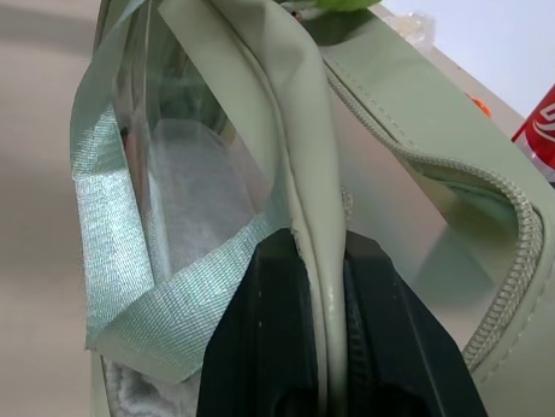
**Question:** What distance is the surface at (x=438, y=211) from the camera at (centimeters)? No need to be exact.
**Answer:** roughly 11 cm

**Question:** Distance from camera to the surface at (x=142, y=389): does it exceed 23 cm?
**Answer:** no

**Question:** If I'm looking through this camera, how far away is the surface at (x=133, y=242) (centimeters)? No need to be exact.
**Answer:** roughly 17 cm

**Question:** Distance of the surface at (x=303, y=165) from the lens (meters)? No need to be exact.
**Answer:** roughly 0.10 m

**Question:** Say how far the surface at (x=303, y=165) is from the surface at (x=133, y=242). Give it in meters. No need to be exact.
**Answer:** roughly 0.10 m

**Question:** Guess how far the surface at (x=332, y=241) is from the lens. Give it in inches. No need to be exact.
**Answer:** roughly 3 in

